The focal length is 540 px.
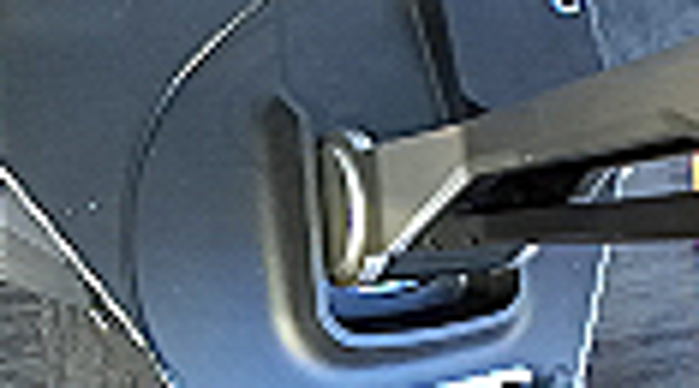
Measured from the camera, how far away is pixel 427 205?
1.127ft

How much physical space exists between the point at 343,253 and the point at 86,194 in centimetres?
19.6

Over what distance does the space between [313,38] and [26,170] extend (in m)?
0.298

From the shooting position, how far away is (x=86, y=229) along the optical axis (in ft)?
1.253

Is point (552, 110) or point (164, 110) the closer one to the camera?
point (552, 110)

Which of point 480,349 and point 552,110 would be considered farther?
point 480,349

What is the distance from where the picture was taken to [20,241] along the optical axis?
39.3 centimetres

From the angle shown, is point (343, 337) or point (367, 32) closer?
point (343, 337)

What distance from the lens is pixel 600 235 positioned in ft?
0.857

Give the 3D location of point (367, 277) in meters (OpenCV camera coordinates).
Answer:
(0.013, 0.064, 0.407)

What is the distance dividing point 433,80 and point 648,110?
39.1 centimetres

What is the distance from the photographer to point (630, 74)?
0.741ft

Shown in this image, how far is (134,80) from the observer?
42.8 cm

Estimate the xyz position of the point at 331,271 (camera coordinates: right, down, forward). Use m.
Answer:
(-0.014, 0.062, 0.422)

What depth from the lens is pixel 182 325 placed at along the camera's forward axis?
39.2 centimetres

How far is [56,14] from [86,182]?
0.445 ft

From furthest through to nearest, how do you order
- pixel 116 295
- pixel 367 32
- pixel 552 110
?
pixel 367 32
pixel 116 295
pixel 552 110

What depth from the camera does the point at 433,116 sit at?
58.3cm

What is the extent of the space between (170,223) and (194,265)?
37 mm

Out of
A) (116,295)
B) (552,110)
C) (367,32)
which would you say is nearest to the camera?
(552,110)

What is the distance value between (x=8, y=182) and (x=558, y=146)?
1.175 ft

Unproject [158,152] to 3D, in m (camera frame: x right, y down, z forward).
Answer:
(-0.151, -0.033, 0.420)

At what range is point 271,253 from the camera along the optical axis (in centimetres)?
42.8
